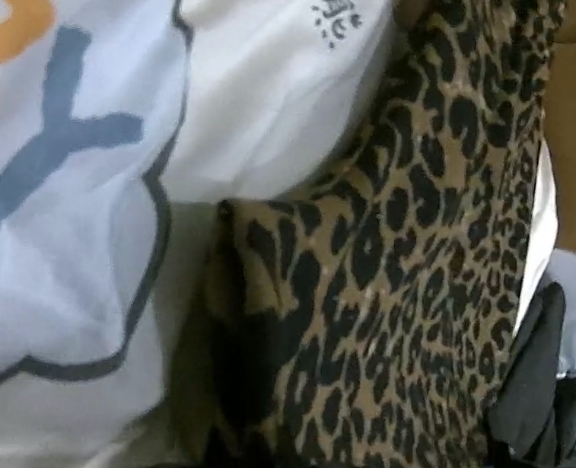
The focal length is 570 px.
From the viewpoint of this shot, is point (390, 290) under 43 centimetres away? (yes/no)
yes
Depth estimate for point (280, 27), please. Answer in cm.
17.8
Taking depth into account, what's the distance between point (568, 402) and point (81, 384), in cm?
82.1
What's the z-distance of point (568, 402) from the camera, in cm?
75.1
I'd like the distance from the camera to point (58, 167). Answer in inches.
4.3
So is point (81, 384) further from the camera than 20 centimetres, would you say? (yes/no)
no
